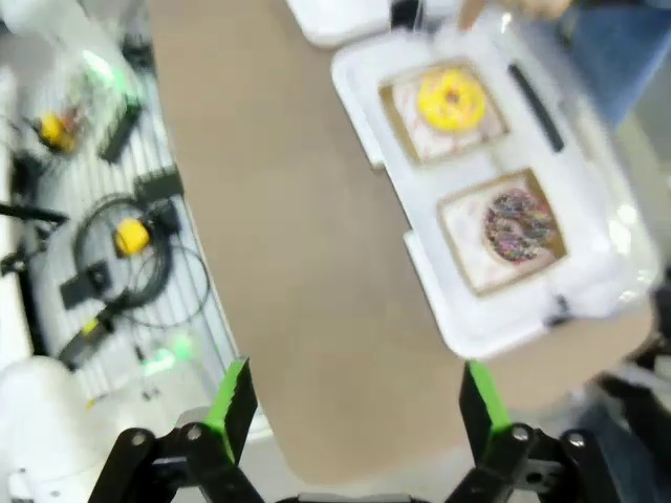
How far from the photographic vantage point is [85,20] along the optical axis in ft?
1.840

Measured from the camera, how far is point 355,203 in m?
0.488

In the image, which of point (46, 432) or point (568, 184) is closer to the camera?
point (46, 432)

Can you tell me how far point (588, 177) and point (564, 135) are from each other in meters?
0.070

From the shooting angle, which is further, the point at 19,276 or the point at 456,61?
the point at 19,276

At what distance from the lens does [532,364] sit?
0.456 m

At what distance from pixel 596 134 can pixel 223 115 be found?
549 mm

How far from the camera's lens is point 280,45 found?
519 millimetres

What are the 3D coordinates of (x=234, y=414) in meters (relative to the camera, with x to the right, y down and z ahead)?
(-0.034, 0.050, 0.113)

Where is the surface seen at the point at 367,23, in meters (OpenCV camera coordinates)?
(0.039, -0.352, 0.491)

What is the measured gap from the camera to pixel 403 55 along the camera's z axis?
0.496 meters

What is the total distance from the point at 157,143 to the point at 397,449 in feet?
2.277

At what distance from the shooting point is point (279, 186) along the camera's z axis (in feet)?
1.636

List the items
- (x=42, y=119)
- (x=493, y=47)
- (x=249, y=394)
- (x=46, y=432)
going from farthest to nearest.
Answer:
(x=42, y=119) > (x=493, y=47) > (x=46, y=432) > (x=249, y=394)

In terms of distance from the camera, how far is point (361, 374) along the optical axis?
1.555 feet

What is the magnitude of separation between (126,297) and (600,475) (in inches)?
29.43

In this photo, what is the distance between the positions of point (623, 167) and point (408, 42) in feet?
1.214

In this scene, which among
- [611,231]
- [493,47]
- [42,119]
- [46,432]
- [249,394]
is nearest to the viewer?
[249,394]

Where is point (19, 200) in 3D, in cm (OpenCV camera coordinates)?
(-78.5, -14.5, 68.3)

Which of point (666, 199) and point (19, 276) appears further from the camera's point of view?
point (19, 276)

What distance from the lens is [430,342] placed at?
0.470 metres

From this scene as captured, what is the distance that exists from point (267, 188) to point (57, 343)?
0.615 meters

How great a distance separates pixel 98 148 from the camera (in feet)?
2.269
